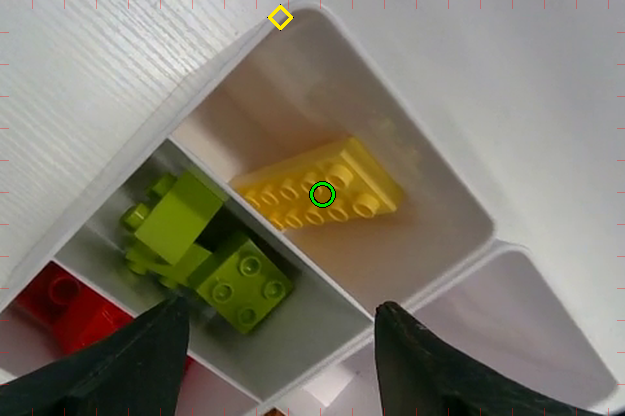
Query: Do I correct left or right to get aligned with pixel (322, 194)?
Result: right
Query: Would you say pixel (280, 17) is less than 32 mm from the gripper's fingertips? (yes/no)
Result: no
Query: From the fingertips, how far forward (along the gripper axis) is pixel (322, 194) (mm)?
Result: about 62 mm
